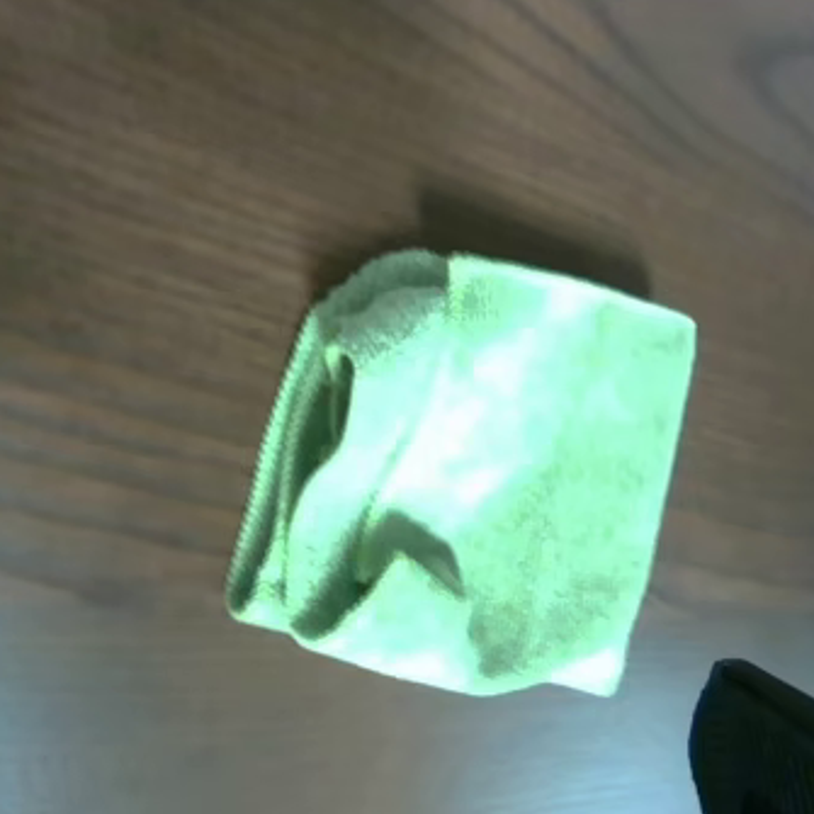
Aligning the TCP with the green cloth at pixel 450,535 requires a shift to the right.
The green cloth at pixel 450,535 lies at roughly 26.1 cm from the camera.
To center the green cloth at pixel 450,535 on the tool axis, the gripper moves 4.2 cm right and 7.8 cm down.
